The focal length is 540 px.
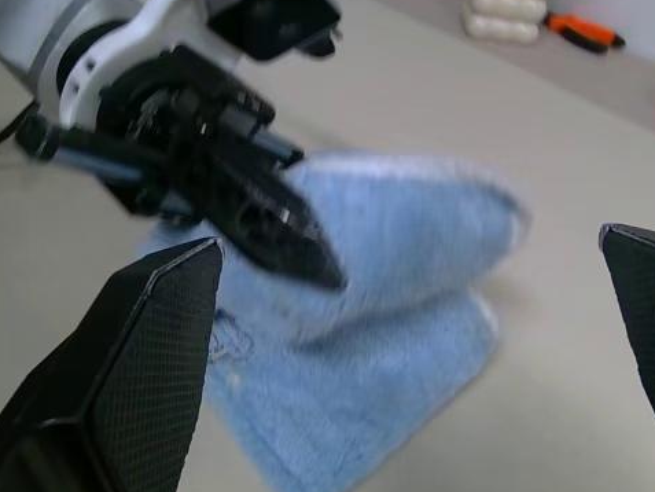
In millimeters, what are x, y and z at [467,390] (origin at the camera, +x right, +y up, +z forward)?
(63, -65, 243)

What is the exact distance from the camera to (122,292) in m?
0.075

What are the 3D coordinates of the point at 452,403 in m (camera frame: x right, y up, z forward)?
(0.055, -0.069, 0.237)

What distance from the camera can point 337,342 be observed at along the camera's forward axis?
246 millimetres

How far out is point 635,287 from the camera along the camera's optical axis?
8.9 cm

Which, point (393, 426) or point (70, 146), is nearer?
point (70, 146)

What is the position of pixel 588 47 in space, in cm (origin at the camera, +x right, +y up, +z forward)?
(31.5, 23.9, 62.1)

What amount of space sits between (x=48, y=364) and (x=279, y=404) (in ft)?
0.560

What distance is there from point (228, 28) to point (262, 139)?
1.66 inches

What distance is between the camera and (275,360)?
239mm

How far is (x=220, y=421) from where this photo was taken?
22.6 cm

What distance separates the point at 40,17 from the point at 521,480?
26.4 cm

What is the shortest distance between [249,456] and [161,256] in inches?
5.92

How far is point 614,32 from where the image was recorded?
0.640 m

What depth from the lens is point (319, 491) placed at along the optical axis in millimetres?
205

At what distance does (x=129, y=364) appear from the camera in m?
0.067

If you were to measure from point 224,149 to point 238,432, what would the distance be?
4.52 inches

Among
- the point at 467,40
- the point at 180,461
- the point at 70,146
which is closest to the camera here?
the point at 180,461

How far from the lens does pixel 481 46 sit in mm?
597

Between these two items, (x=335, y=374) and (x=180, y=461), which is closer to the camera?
(x=180, y=461)

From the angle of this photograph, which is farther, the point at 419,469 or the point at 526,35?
the point at 526,35

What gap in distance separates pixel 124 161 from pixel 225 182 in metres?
0.034

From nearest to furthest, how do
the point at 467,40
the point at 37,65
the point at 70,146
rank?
the point at 70,146 → the point at 37,65 → the point at 467,40
